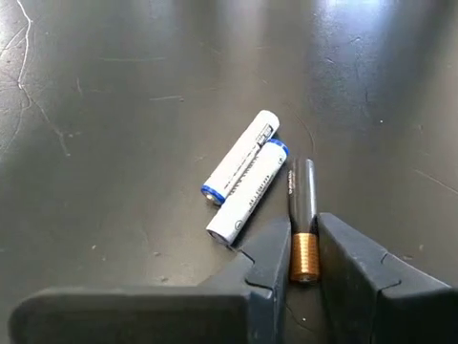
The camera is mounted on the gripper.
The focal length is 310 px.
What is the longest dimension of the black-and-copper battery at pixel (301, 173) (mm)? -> Judging from the image, the black-and-copper battery at pixel (301, 173) is about 41 mm long.
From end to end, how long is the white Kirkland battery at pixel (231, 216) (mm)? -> The object referred to as the white Kirkland battery at pixel (231, 216) is roughly 37 mm long.
